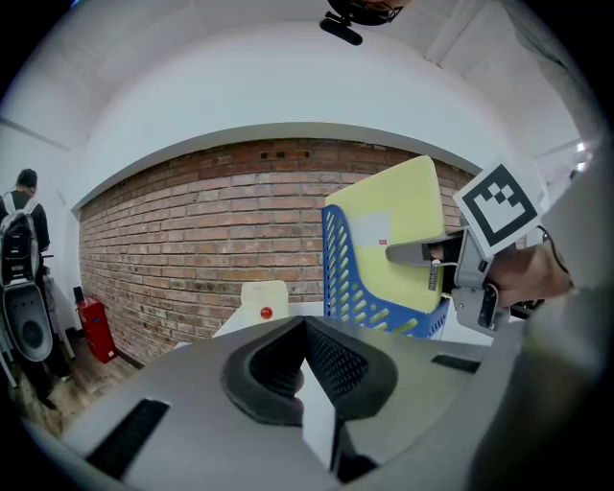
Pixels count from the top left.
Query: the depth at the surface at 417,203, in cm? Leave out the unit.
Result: 15.6
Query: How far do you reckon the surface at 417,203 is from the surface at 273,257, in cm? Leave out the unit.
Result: 50.7
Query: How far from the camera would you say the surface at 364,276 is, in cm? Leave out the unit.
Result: 24.0
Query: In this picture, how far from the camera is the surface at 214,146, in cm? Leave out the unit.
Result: 51.5
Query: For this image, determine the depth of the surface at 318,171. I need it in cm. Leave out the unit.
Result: 57.5
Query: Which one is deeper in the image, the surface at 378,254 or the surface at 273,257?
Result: surface at 273,257
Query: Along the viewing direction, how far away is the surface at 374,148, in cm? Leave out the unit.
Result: 57.9
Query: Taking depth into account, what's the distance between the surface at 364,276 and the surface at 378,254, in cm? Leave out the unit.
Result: 4.9
